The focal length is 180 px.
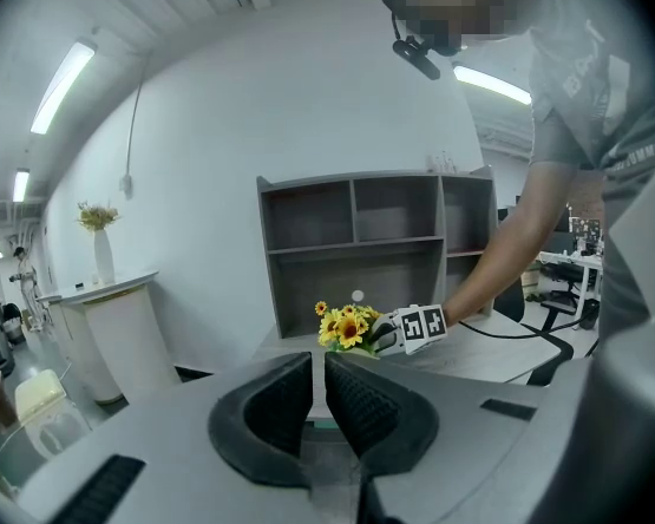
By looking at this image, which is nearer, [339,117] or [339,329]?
[339,329]

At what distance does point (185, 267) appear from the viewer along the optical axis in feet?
2.462

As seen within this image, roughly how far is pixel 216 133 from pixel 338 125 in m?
0.569

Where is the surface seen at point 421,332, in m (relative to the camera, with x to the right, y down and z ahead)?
(0.182, 0.134, 0.306)

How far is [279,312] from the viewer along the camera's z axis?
65.9 cm

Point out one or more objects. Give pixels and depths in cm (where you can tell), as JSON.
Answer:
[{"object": "white round counter", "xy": [122, 329]}, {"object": "flowers", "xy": [346, 325], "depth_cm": 42.1}]

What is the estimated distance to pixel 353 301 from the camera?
723 mm

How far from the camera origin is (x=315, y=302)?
2.384ft

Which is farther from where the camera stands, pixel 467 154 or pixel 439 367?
pixel 467 154

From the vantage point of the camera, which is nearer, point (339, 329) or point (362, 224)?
point (339, 329)

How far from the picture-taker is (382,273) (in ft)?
2.309

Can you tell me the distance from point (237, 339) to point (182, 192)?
0.792m

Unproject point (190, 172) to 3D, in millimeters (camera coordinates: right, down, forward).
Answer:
(-660, -439, 681)

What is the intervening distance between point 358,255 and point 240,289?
0.549 meters

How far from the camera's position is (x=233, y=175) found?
2.251 ft

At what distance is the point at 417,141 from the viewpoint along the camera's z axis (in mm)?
651

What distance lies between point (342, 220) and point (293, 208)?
0.200m

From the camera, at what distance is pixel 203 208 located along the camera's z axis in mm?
708
